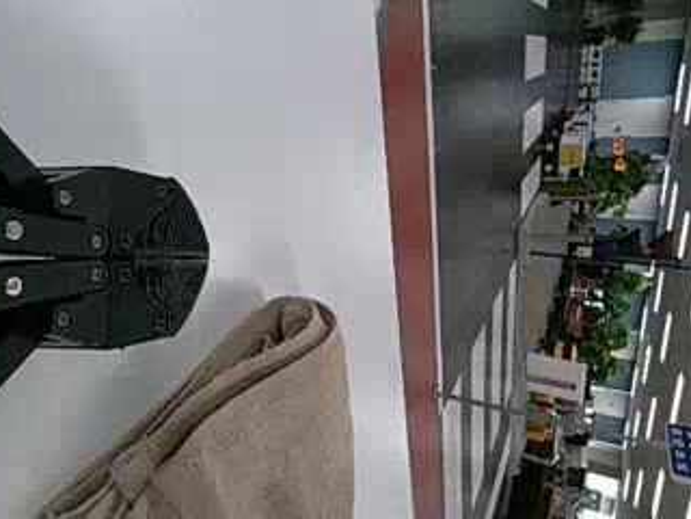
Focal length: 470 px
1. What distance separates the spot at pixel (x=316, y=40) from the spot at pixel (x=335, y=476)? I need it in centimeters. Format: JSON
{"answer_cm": 33.8}
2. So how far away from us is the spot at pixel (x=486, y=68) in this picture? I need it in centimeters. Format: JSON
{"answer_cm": 421.1}
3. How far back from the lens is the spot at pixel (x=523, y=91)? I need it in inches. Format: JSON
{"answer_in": 235.3}
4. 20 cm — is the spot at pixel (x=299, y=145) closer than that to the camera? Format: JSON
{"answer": false}
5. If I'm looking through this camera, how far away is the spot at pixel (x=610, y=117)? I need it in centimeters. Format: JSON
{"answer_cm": 1359.7}
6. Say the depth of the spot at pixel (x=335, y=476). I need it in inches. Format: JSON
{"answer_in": 13.4}
